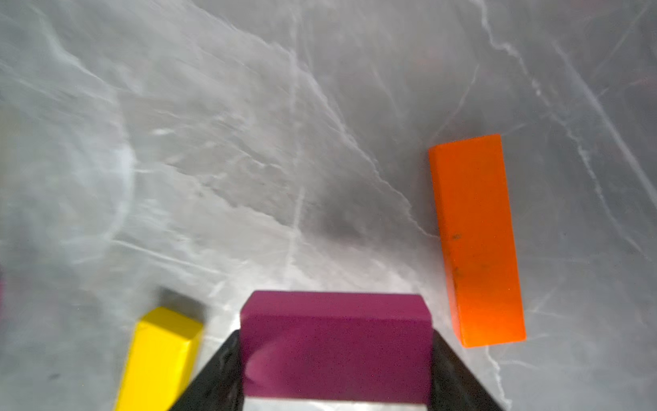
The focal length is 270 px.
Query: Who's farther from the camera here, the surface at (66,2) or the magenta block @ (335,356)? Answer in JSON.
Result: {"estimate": "surface at (66,2)"}
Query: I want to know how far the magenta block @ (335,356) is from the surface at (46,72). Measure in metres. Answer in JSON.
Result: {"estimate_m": 0.204}
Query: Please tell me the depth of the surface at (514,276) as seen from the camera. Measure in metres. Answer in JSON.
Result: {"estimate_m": 0.126}
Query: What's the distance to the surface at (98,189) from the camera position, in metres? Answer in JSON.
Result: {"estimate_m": 0.148}
